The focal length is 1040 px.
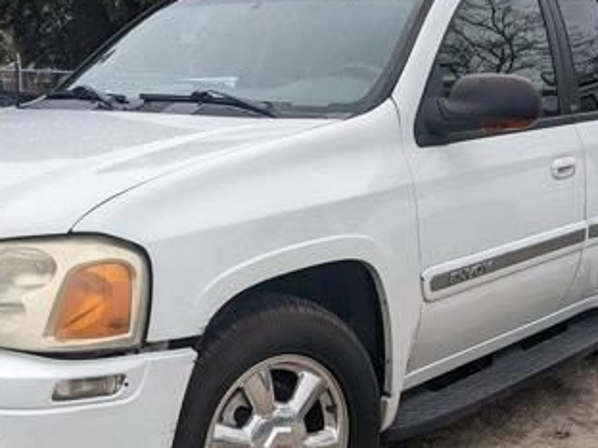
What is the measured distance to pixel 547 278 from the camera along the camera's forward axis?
4175 mm

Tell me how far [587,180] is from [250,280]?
2099mm

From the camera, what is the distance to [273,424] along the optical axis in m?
2.92

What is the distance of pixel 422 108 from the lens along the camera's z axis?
11.4 feet

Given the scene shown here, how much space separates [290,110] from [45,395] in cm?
140

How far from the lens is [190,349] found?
104 inches

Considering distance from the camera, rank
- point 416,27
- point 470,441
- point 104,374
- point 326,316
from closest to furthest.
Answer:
1. point 104,374
2. point 326,316
3. point 416,27
4. point 470,441

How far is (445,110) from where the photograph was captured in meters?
3.47

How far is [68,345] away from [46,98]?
6.32 ft

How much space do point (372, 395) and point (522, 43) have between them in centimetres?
176

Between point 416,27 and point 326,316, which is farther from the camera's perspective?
point 416,27

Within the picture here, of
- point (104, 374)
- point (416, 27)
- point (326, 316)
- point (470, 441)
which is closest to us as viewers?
point (104, 374)

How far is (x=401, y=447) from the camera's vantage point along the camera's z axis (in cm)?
421

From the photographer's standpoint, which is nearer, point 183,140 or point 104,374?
point 104,374

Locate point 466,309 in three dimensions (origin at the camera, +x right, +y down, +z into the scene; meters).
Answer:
(0.59, 0.30, 3.68)

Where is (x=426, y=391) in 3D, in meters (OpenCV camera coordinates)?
(0.47, 0.62, 3.81)

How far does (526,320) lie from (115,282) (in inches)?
85.8

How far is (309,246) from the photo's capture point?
296 cm

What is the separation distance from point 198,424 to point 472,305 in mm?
1368

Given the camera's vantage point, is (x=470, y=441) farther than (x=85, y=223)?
Yes

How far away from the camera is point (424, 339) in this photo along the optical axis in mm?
3516

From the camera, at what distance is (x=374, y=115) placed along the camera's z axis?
3318 mm

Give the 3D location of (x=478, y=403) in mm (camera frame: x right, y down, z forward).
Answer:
(645, 646, 3717)
